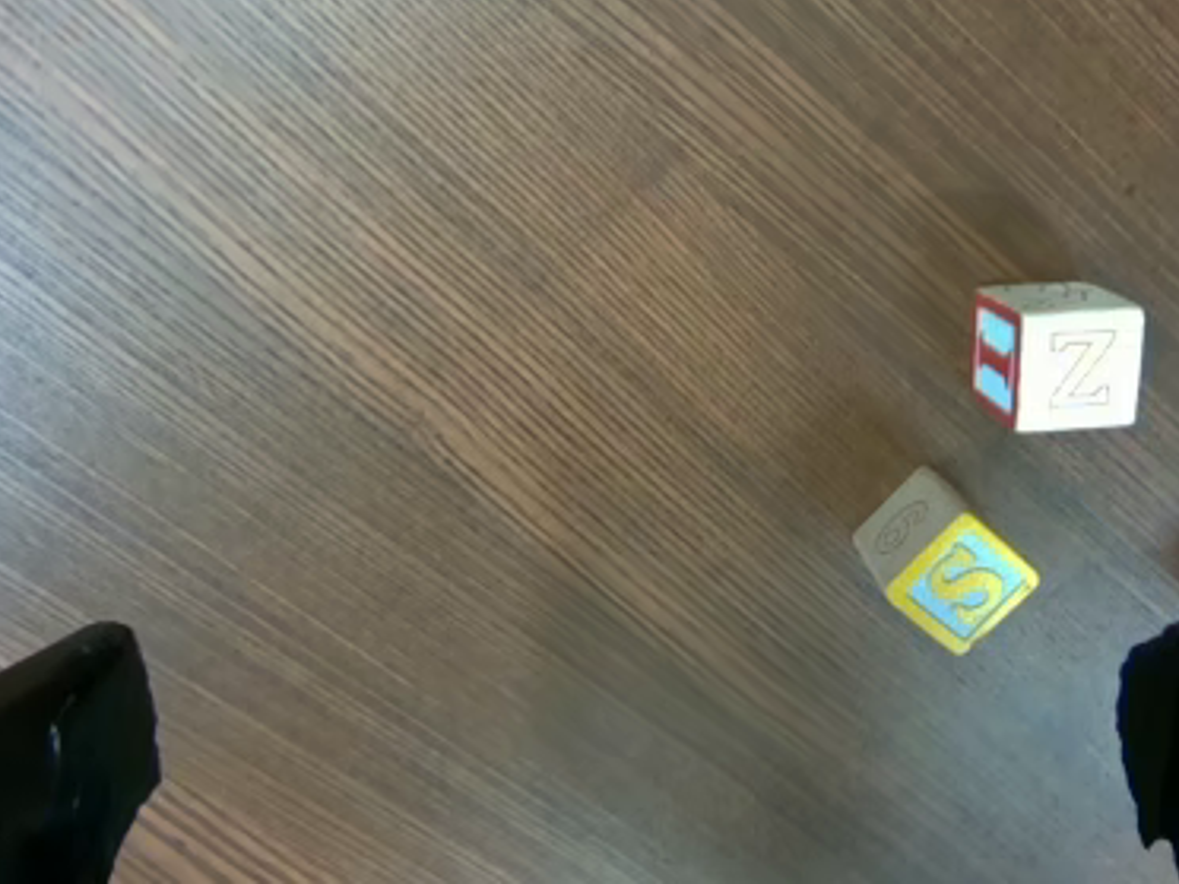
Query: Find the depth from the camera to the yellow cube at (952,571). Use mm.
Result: Roughly 253 millimeters from the viewpoint.
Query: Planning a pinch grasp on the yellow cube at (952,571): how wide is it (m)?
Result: It's about 0.039 meters across.
